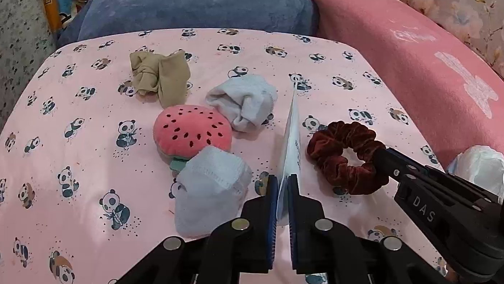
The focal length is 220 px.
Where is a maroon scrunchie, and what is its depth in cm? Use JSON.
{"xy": [327, 145], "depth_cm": 21.2}
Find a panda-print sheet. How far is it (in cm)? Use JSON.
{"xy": [114, 179], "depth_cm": 16.0}
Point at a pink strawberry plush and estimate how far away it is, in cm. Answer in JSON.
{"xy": [184, 130], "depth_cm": 17.7}
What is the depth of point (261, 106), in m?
0.207
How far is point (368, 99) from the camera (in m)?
0.321
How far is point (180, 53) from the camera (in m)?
0.212
